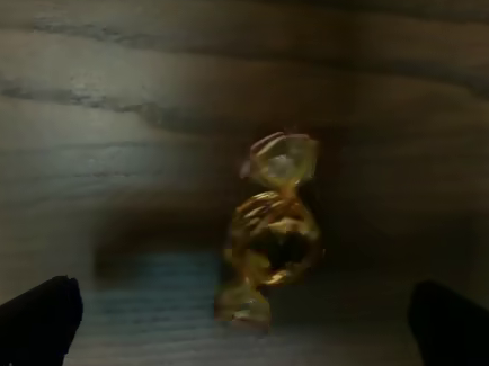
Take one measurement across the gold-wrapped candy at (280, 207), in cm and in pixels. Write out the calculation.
True span ≈ 5.5 cm
Endpoints: (258, 325), (294, 134)
Span in pixels = sqrt((294 - 258)^2 + (325 - 134)^2) = 194 px
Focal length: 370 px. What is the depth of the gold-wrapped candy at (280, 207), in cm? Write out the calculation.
Depth = focal length * true span / span in pixels = 370 * 5.5 / 194 = 10.5 cm
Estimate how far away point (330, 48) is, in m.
0.095
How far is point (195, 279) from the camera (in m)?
0.107
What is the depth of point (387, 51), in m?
0.095
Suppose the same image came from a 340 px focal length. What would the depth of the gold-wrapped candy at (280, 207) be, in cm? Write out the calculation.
Depth = focal length * true span / span in pixels = 340 * 5.5 / 194 = 9.6 cm
